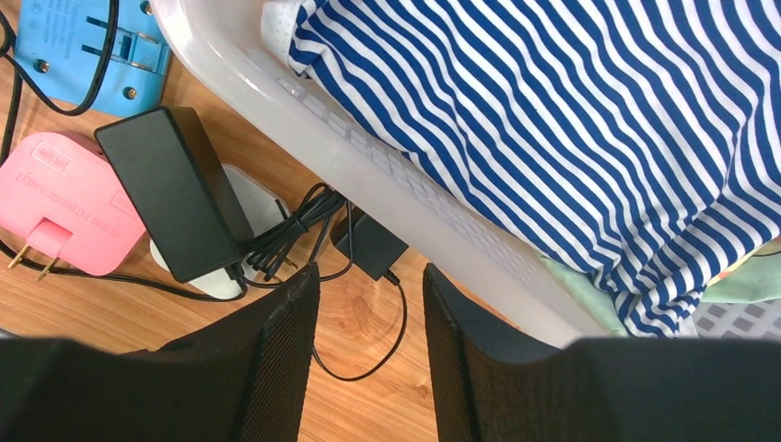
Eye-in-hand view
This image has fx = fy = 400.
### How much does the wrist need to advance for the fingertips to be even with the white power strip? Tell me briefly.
6.4 centimeters from the fingertips.

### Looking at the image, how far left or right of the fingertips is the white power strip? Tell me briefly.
Close to 6.4 centimeters to the left.

